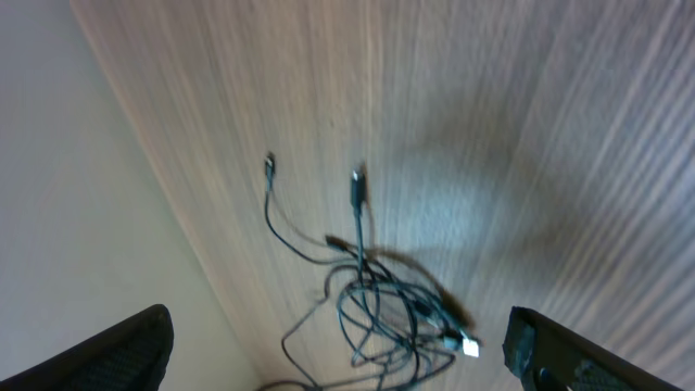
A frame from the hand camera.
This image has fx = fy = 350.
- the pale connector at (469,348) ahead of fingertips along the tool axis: 0.159 m
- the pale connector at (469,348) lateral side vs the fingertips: right
